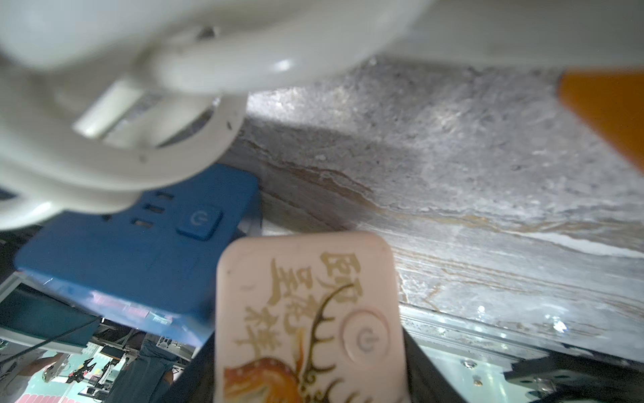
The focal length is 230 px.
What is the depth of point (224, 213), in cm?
8.8
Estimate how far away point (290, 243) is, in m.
0.069
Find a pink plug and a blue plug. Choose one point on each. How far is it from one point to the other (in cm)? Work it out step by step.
Pink plug: pixel (307, 313), depth ≈ 6.4 cm
Blue plug: pixel (139, 251), depth ≈ 7.5 cm
Gap in the image plane ≈ 5.8 cm
Depth gap = 7.5 - 6.4 = 1.1 cm
Total distance = √(gap in the image plane² + depth gap²) = √(5.8² + 1.1²) = 5.9 cm
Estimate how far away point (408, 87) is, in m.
0.066
